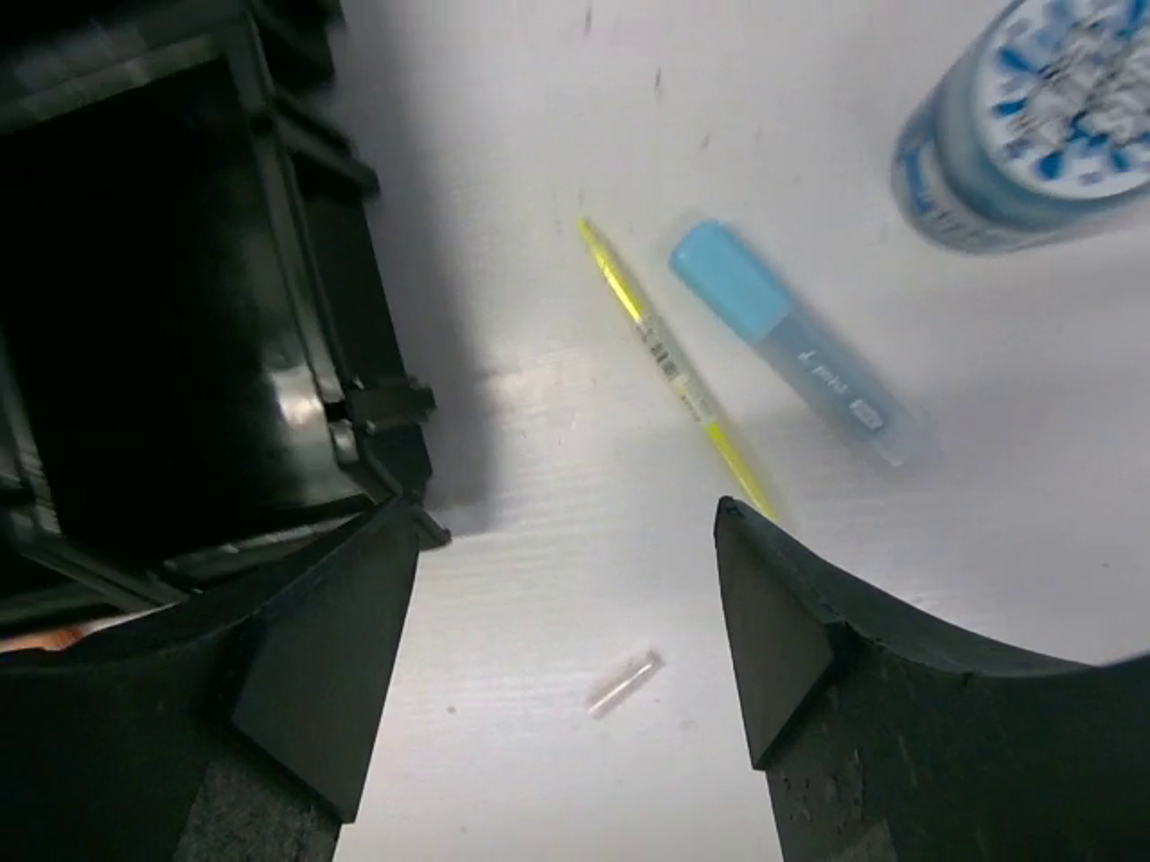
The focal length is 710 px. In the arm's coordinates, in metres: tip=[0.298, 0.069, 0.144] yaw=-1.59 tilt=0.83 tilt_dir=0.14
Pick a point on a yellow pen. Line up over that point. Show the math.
Yellow pen: at (660, 342)
Where the gripper would land: (634, 456)
Gap right in the image ≈ 0.010 m
Gap up in the image ≈ 0.044 m
Image right, in the arm's axes = (cos(yaw), sin(yaw)) = (cos(-1.59), sin(-1.59)) = (-0.019, -1.000)
Image up, in the arm's axes = (-sin(yaw), cos(yaw)) = (1.000, -0.019)
Move = gap right × image right + gap up × image up = 0.010 × (-0.019, -1.000) + 0.044 × (1.000, -0.019) = (0.044, -0.011) m
Target = tip + move = (0.298, 0.069) + (0.044, -0.011) = (0.342, 0.058) m
Distance to move = √(0.044² + (-0.011)²) = 0.045 m
Lined up before moving (within 0.02 m)? 0.045 ≥ 0.02, so no
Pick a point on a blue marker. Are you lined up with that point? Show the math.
Blue marker: at (725, 273)
Where the gripper would land: (634, 456)
Gap right in the image ≈ 0.034 m
Gap up in the image ≈ 0.068 m
Image right, in the arm's axes = (cos(yaw), sin(yaw)) = (cos(-1.59), sin(-1.59)) = (-0.019, -1.000)
Image up, in the arm's axes = (-sin(yaw), cos(yaw)) = (1.000, -0.019)
Move = gap right × image right + gap up × image up = 0.034 × (-0.019, -1.000) + 0.068 × (1.000, -0.019) = (0.067, -0.035) m
Target = tip + move = (0.298, 0.069) + (0.067, -0.035) = (0.365, 0.034) m
Distance to move = √(0.067² + (-0.035)²) = 0.076 m
Lined up (within 0.02 m)? 0.076 ≥ 0.02, so no
